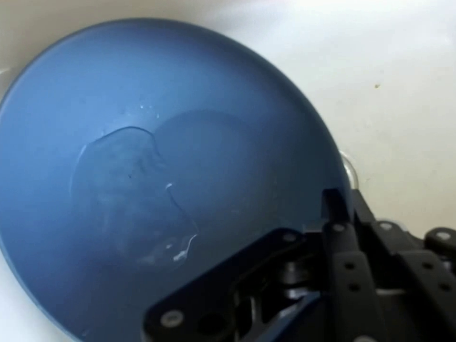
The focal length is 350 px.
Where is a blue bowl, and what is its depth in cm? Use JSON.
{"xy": [163, 152], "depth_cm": 20.3}
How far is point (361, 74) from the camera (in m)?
0.46
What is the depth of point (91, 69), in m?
0.16
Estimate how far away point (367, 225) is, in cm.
13.2
